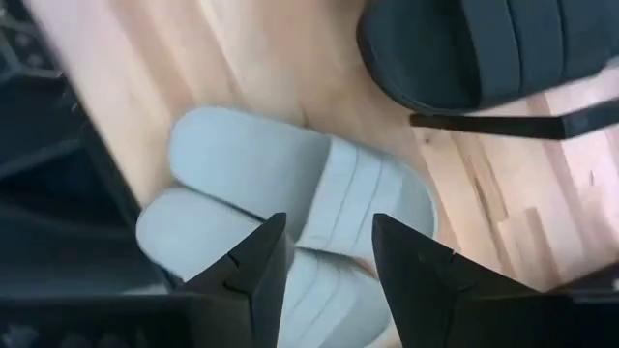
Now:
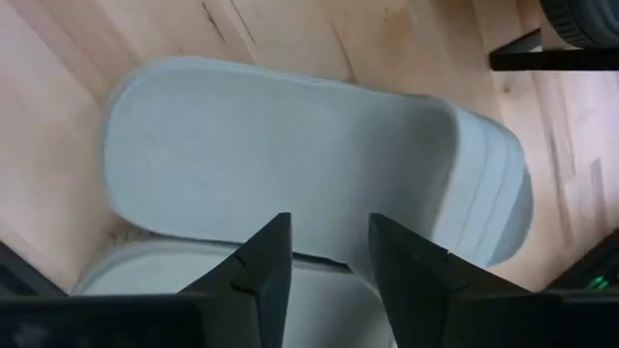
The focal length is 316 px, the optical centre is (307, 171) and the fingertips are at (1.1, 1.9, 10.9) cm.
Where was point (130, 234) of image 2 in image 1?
[177, 185]
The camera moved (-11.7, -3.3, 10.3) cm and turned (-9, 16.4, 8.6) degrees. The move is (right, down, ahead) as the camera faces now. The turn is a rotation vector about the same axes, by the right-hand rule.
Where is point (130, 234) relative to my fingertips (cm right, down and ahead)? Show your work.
In image 1: (177, 185)
Lens distortion: small
Without the rotation = (177, 185) rotated by (9, -16.4, -8.6) degrees = (54, 164)
Shift in x = 54 - 130 = -76 px
Pixels from centre = 54 - 307 = -253 px
Depth = (focal length * move right - pixels from centre * move ahead) / shift = (316 * (-11.7) - (-253) * 10.3) / (-76) = (-3697.2 - (-2605.9)) / (-76) = -1091.3 / (-76) = 14.4 cm
Right of the camera = (x - centre x) * depth / focal length = (130 - 307) * 14.4 / 316 = -8.1 cm
Down from the camera = (y - centre y) * depth / focal length = (234 - 171) * 14.4 / 316 = 2.9 cm
From the fingertips = (right, down, depth) - fingertips = (-8.1, 2.9, 14.4) - (1.1, 1.9, 10.9) = (-9.2, 1.0, 3.5) cm
Would closing now pinch that exact spot? no
